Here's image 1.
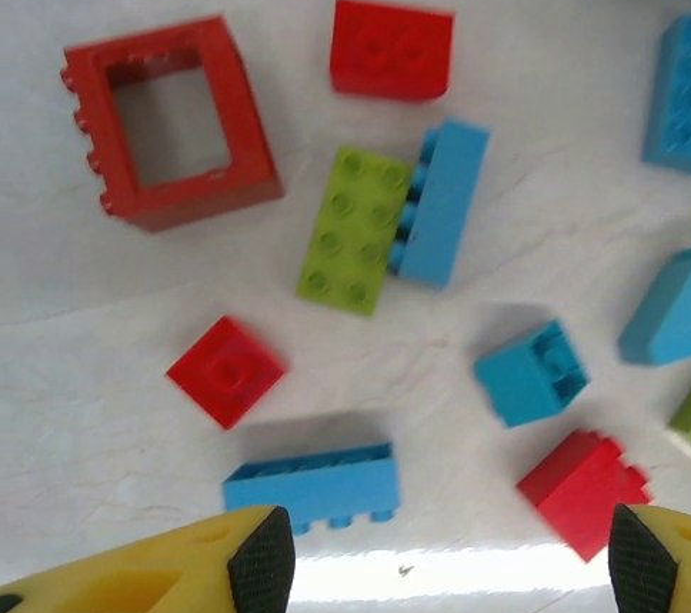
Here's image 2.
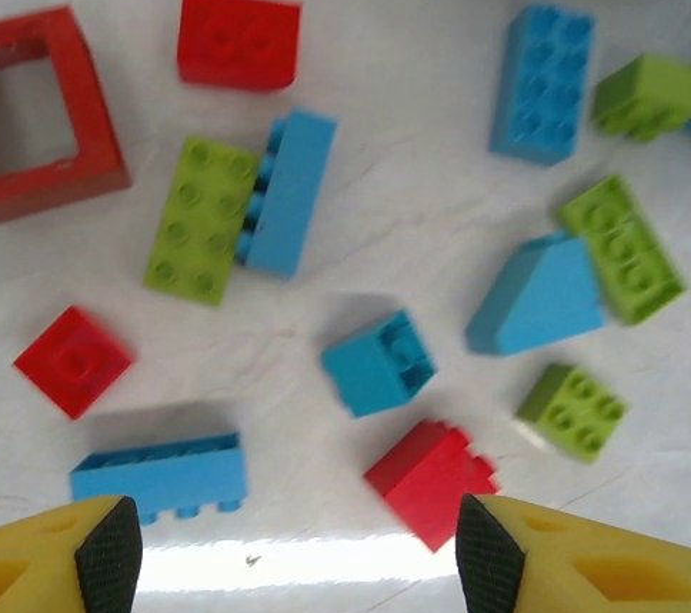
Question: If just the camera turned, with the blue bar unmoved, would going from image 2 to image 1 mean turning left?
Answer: Yes.

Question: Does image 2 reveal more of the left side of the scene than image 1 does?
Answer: No.

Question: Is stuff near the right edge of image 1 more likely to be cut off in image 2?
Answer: No.

